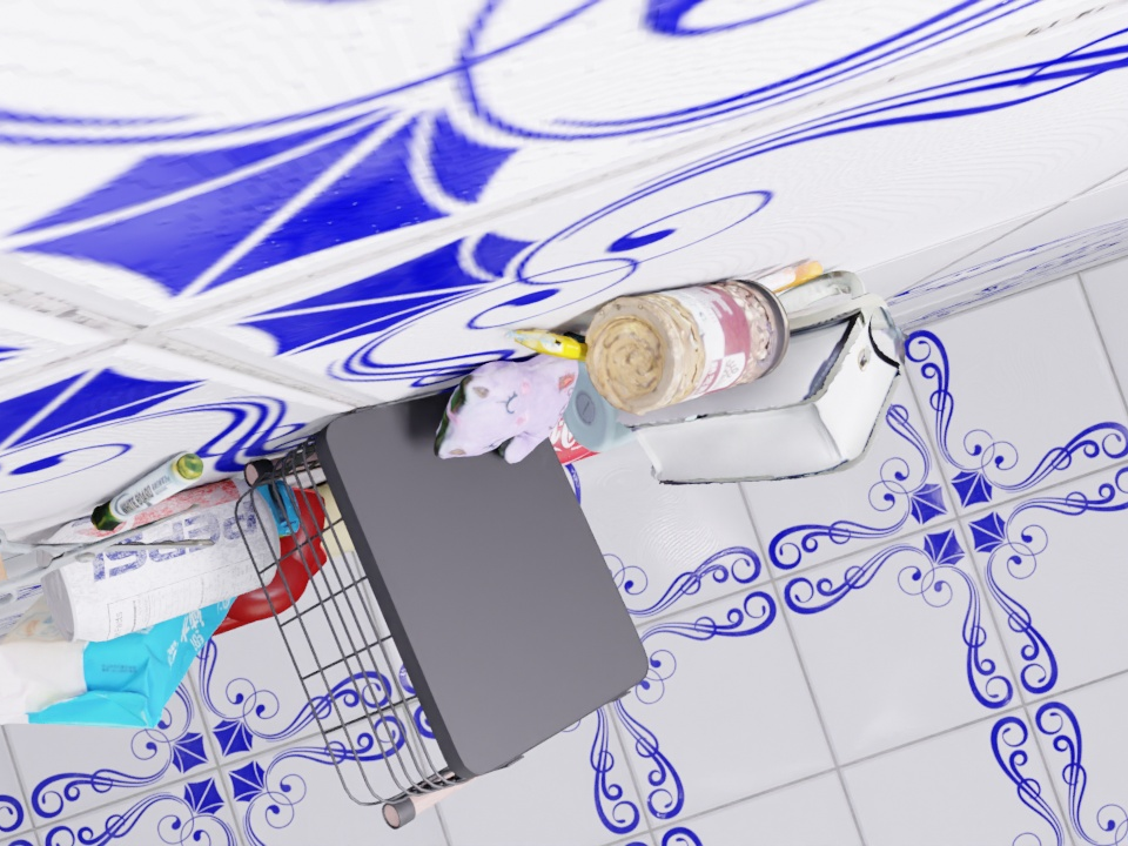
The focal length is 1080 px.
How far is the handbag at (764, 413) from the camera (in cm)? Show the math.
Opposite edges: (655, 478), (886, 307)
Real span parallel to the image plane ≈ 17.5 cm
Apparent span = √((886 - 655)² + (478 - 307)²) = 287 px
Depth = focal length · real span / apparent span = 1080 · 17.5 / 287 = 65.9 cm
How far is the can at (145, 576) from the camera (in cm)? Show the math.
Opposite edges: (45, 599), (276, 523)
Real span parallel to the image plane ≈ 15.9 cm
Apparent span = √((276 - 45)² + (599 - 523)²) = 243 px
Depth = focal length · real span / apparent span = 1080 · 15.9 / 243 = 70.7 cm
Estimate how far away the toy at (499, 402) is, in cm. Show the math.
Opposite edges: (436, 453), (581, 365)
Real span parallel to the image plane ≈ 9.6 cm
Apparent span = √((581 - 436)² + (453 - 365)²) = 170 px
Depth = focal length · real span / apparent span = 1080 · 9.6 / 170 = 61.0 cm
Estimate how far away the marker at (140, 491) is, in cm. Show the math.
Opposite edges: (95, 527), (202, 459)
Real span parallel to the image plane ≈ 6.9 cm
Apparent span = √((202 - 95)² + (527 - 459)²) = 127 px
Depth = focal length · real span / apparent span = 1080 · 6.9 / 127 = 58.7 cm
